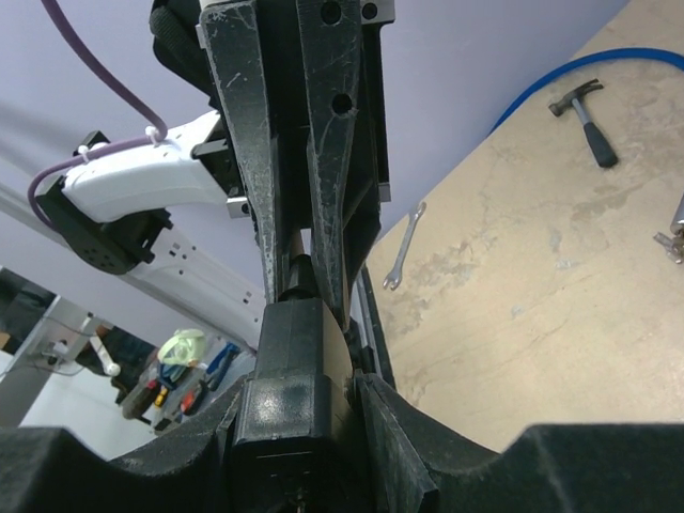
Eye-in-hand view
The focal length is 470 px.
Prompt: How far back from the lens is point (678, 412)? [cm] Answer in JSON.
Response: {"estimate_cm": 35.3}

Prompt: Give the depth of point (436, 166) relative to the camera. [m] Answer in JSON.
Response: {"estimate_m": 0.820}

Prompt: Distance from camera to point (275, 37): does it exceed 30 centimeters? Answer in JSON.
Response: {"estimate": false}

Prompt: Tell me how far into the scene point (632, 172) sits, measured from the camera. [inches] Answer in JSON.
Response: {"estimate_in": 20.0}

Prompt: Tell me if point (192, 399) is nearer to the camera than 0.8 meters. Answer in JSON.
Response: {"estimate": false}

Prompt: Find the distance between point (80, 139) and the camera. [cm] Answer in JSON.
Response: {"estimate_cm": 77.6}

